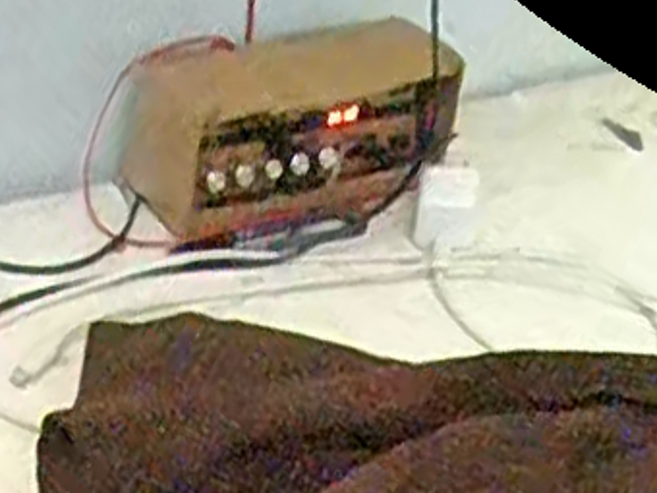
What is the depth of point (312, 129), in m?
0.64
